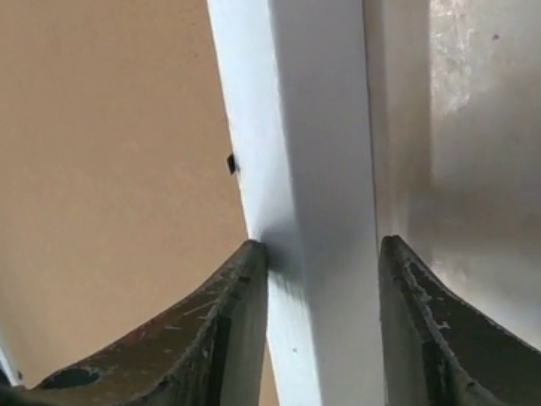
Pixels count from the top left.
[INFO] Distance (the surface at x=376, y=155, the surface at x=399, y=357) (m): 0.047
[INFO] depth of the surface at x=485, y=296 (m): 0.142
[INFO] depth reading for the surface at x=88, y=200 (m): 0.260
[INFO] the surface at x=176, y=46–the surface at x=299, y=208 distance (m): 0.064
[INFO] depth to the surface at x=376, y=155 (m): 0.139
[INFO] viewer distance to the surface at x=399, y=357 (m): 0.109
